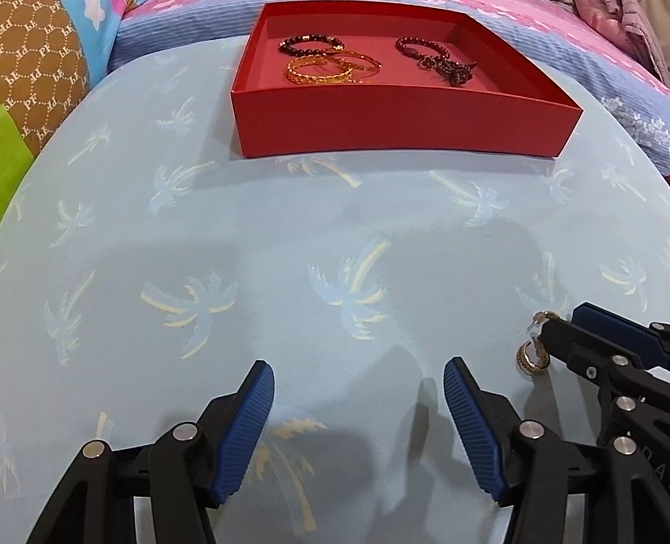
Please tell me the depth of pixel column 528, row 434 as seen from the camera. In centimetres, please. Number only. 7
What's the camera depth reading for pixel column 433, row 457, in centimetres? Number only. 12
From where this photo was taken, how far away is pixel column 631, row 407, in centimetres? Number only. 7
